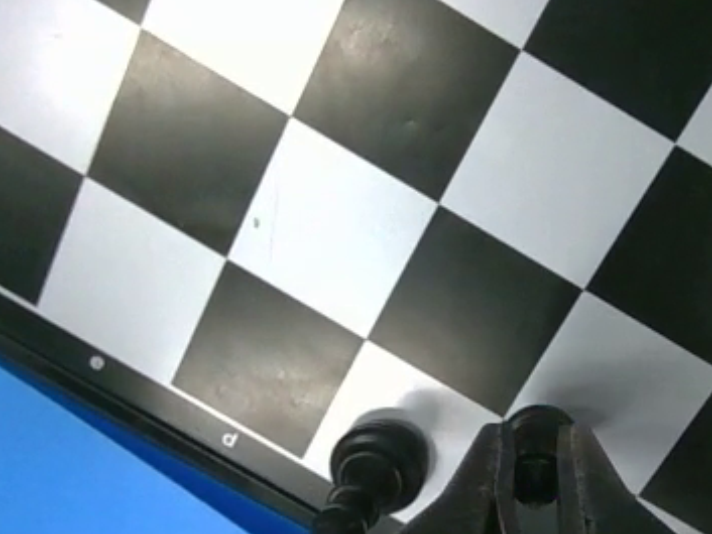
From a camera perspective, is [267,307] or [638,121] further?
[267,307]

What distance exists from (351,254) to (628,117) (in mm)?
58

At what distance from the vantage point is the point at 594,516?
3.71 inches

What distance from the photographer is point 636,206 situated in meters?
0.153

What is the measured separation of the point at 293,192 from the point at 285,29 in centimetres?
2.9

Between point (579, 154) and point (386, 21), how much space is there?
0.041 meters

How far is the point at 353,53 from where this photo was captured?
0.164 metres

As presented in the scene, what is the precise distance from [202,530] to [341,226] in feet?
0.271

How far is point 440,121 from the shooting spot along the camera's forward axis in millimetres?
162

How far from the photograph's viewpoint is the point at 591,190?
0.510ft

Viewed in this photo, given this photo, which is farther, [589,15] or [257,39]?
[257,39]

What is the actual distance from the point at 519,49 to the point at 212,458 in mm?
106

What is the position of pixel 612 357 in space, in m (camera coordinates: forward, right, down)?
(0.161, 0.049, 0.017)

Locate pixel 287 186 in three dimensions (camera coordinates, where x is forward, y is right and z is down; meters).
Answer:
(0.174, -0.012, -0.015)

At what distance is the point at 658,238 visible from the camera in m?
0.153

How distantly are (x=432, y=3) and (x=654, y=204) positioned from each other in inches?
2.06

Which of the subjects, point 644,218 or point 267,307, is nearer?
point 644,218

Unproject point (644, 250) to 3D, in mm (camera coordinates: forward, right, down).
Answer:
(155, 52, -3)

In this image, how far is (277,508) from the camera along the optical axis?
19.4cm

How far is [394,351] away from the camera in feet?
0.575

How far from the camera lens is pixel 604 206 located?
155 millimetres
